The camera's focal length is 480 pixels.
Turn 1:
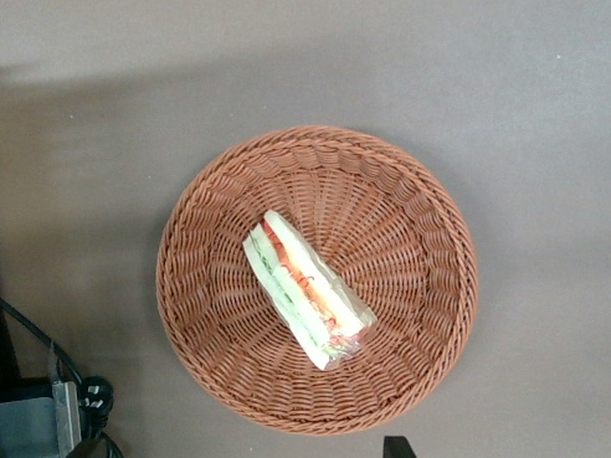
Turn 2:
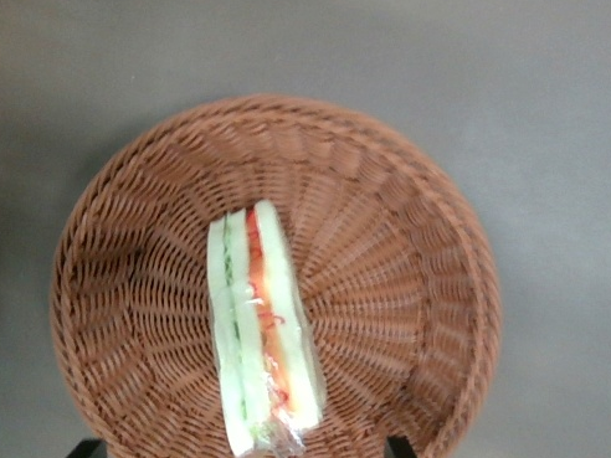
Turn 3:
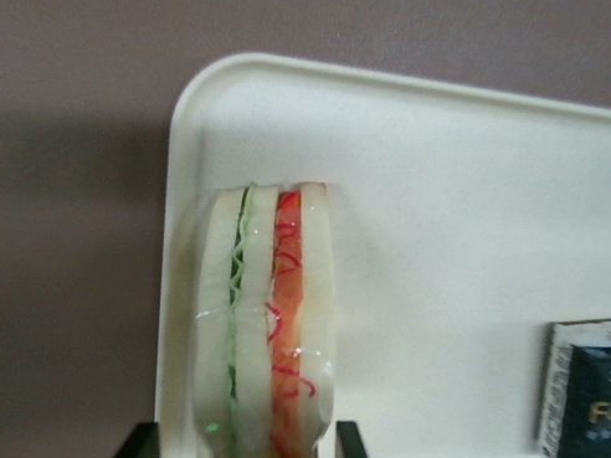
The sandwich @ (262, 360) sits 153mm from the camera.
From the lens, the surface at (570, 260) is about 229mm away.
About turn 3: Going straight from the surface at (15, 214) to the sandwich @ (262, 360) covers 140mm.
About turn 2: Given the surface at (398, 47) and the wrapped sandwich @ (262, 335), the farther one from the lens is the surface at (398, 47).
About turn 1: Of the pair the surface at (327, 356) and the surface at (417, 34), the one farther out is the surface at (417, 34).
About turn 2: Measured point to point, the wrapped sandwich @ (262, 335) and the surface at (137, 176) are 132mm apart.
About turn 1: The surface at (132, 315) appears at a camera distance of 515mm.
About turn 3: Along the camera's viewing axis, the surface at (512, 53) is 208mm out.
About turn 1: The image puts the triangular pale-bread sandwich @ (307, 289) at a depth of 396mm.
